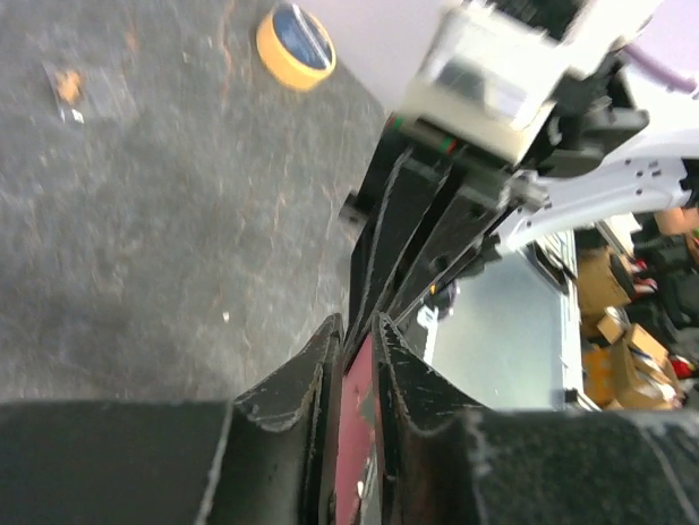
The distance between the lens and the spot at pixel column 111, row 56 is 0.424 metres.
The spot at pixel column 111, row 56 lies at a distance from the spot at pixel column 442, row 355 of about 0.519 metres.
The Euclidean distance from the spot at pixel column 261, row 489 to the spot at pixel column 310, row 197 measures 0.506 metres.
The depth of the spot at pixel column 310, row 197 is 0.545 metres.
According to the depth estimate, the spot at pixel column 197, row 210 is 0.434 metres from the camera.
